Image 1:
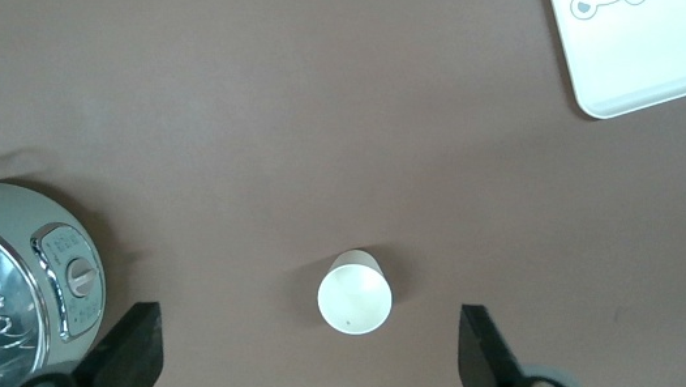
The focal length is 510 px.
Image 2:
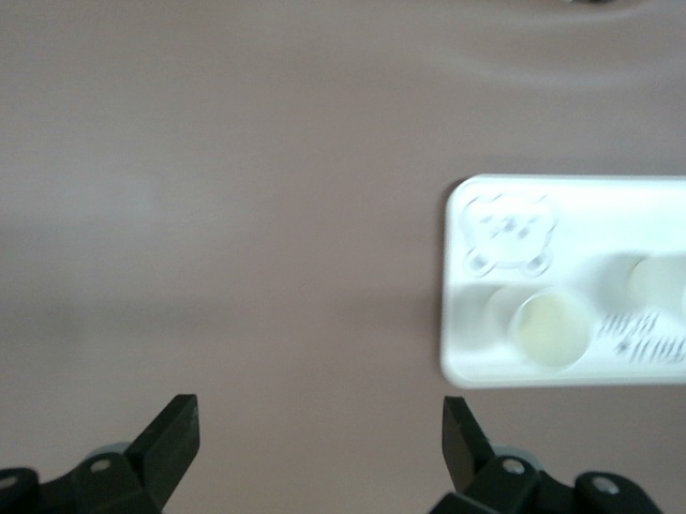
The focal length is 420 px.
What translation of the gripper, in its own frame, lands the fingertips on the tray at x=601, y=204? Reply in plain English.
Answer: Roughly 28.0 centimetres right, 9.9 centimetres up and 28.5 centimetres forward.
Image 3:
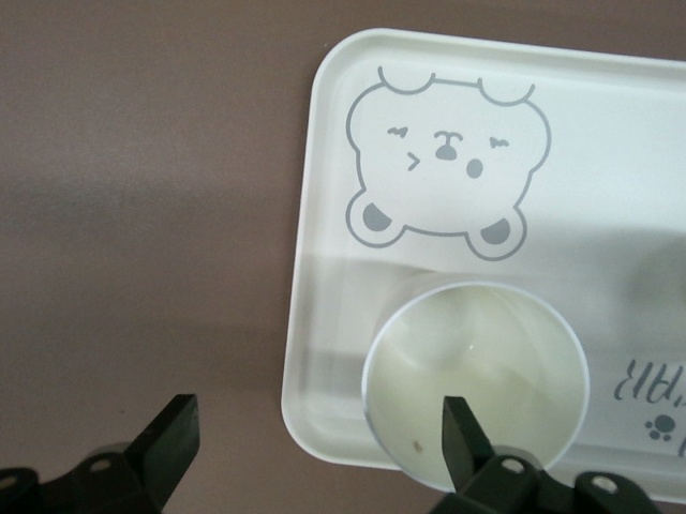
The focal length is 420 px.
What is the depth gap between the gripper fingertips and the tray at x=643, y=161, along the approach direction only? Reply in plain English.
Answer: 5.5 centimetres in the pointing direction.
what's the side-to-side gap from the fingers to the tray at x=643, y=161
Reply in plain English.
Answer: Roughly 16.1 centimetres right for the tray at x=643, y=161.
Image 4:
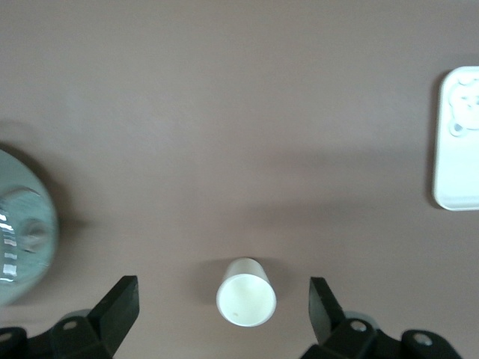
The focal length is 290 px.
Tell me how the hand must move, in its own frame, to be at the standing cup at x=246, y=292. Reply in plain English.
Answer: Move 1.6 centimetres right, 10.8 centimetres down and 22.2 centimetres forward.
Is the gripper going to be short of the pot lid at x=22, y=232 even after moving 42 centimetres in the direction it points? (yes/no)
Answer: no
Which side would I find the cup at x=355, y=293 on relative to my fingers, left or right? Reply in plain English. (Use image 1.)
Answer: From what I can see, right.
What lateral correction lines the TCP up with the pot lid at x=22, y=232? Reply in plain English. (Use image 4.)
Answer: Roughly 26.0 centimetres left for the pot lid at x=22, y=232.
